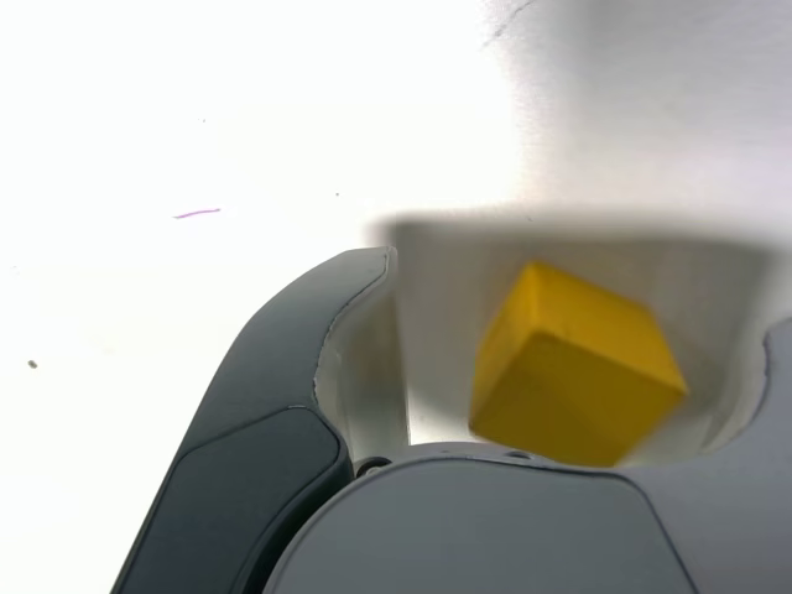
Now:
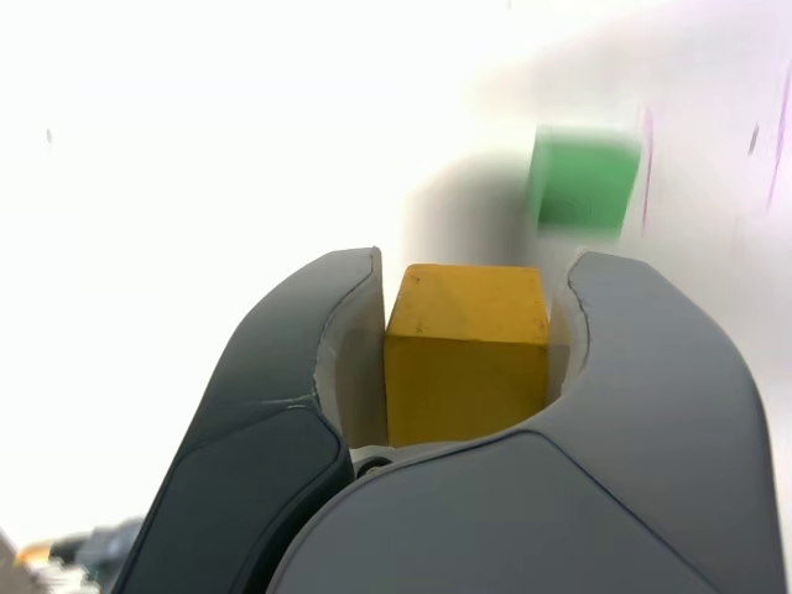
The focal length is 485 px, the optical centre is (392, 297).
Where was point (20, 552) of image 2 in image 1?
out of view
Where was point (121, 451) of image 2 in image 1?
out of view
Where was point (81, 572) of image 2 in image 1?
out of view
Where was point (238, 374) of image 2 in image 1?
on the gripper
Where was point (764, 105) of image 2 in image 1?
out of view
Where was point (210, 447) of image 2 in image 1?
on the gripper
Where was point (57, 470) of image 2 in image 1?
out of view
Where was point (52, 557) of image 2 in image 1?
out of view
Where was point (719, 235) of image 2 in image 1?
out of view
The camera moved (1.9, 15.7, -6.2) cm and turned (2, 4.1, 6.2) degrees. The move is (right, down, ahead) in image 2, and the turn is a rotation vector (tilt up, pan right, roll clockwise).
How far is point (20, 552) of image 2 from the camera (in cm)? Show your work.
Same point in image 1: out of view, so can't triangulate
Depth by eye ≈ 47.0 cm
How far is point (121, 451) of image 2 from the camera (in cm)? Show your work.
Same point in image 1: out of view, so can't triangulate
Depth by eye ≈ 39.6 cm
